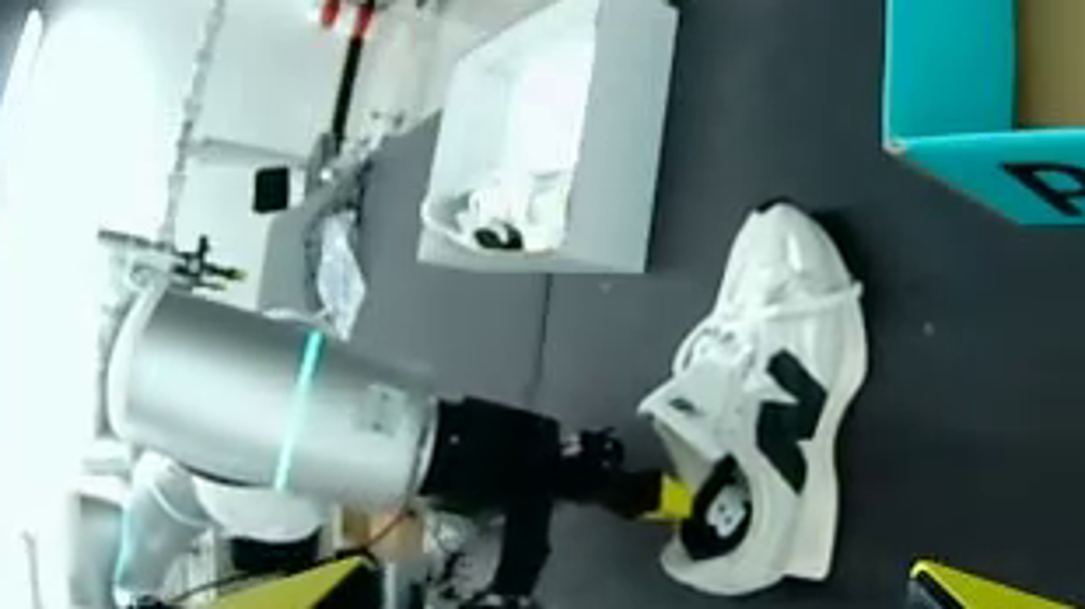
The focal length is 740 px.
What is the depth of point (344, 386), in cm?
39.1
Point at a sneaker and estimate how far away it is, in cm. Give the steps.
Position in the image: (768, 372)
Endpoints: (715, 593), (785, 204)
Size in the image = √((785 − 715)² + (593 − 204)²) = 395 px
Real size ≈ 28.6 cm
Depth = focal length × real size ÷ size in the image = 740 × 28.6 ÷ 395 = 53.6 cm
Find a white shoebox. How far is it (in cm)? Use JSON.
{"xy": [596, 110], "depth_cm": 69.4}
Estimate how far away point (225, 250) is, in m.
4.285
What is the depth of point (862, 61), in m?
0.553
